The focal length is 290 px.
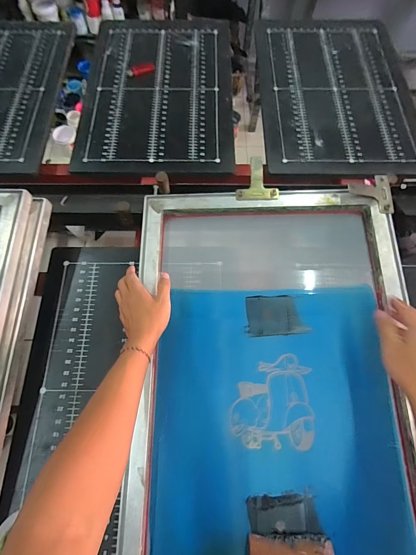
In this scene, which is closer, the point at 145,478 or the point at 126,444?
the point at 126,444

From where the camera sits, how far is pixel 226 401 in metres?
0.485

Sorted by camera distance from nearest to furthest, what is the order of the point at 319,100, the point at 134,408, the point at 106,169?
the point at 134,408, the point at 106,169, the point at 319,100

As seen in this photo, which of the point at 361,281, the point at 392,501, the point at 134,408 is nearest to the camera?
the point at 134,408

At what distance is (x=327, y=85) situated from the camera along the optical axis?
81.7cm

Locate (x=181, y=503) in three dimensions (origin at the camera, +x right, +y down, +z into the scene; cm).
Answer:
(-4.2, 35.3, 44.1)

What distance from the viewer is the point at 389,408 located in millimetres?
469

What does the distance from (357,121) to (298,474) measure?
79.9cm

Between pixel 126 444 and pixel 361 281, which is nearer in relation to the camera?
pixel 126 444

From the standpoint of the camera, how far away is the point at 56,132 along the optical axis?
1.598 metres

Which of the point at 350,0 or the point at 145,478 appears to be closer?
the point at 145,478

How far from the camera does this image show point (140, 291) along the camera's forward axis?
48.3cm

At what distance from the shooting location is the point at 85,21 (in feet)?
5.016

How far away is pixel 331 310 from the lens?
0.526 m

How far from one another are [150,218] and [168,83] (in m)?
0.459

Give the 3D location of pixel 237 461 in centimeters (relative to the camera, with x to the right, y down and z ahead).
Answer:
(4.5, 29.2, 45.4)

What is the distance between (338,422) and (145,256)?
1.436ft

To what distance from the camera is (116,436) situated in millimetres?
322

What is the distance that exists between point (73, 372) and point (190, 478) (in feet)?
0.889

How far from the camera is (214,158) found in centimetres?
71.8

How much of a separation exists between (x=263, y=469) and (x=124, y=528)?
0.220m

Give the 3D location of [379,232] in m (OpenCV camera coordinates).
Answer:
(0.312, -0.080, 0.554)

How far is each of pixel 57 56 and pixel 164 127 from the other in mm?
394
